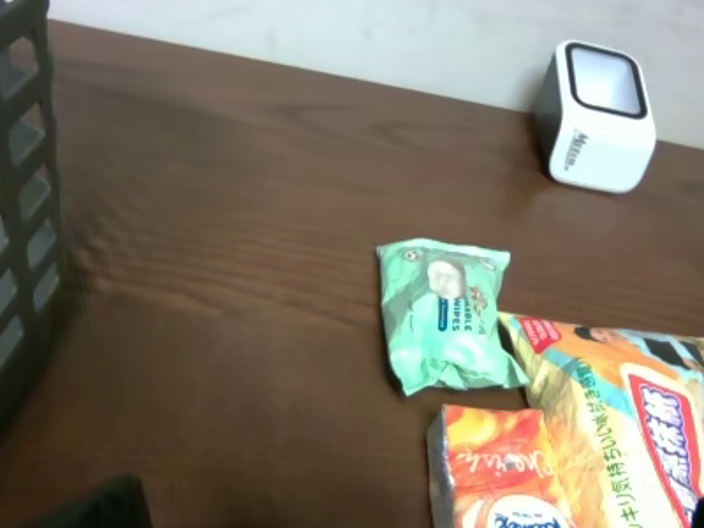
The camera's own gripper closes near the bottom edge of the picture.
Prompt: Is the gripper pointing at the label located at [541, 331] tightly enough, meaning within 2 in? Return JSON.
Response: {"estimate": false}

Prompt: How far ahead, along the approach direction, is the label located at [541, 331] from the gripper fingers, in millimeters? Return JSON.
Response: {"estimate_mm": 205}

